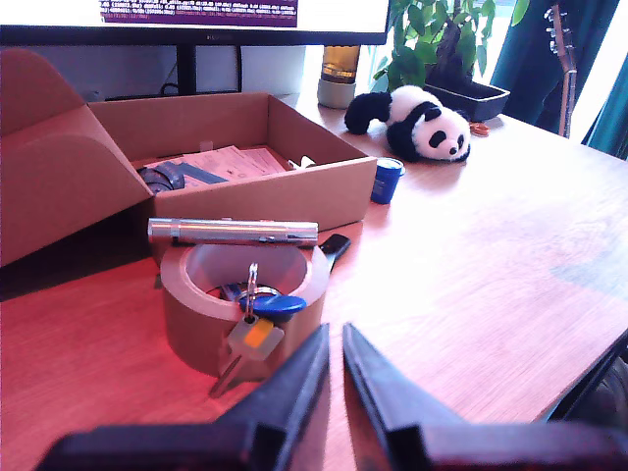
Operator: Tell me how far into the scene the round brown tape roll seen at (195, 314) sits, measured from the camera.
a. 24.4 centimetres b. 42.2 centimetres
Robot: a. 24.4 centimetres
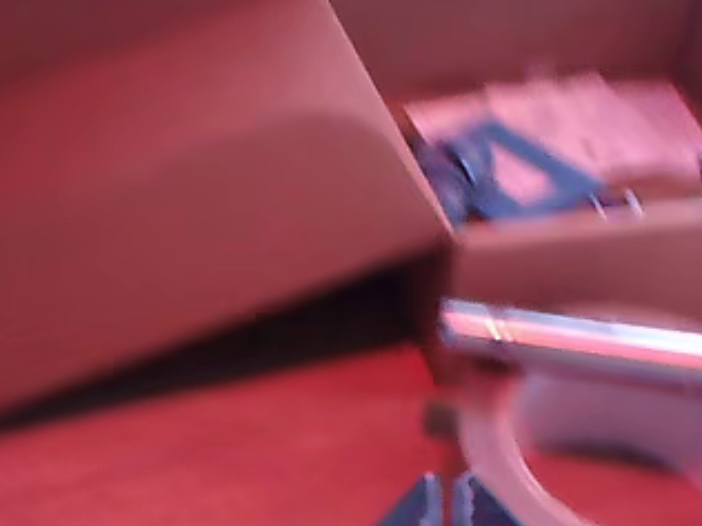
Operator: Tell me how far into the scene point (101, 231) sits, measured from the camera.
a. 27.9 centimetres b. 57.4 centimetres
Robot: a. 27.9 centimetres
